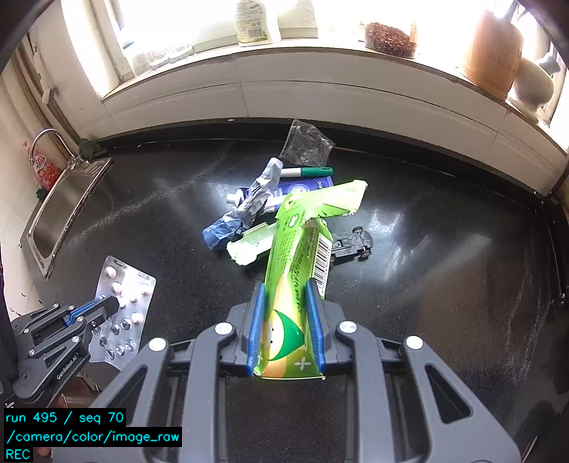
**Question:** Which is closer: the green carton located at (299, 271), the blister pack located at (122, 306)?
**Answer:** the green carton

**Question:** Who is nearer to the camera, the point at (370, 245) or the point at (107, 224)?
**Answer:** the point at (370, 245)

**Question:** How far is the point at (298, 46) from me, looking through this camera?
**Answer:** roughly 22.4 cm

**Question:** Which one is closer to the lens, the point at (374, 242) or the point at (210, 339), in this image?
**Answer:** the point at (210, 339)

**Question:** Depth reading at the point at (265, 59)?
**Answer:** roughly 25.2 cm

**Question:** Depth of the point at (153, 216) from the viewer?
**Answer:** roughly 31.9 cm

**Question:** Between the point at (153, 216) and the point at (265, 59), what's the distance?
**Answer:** roughly 31.1 cm

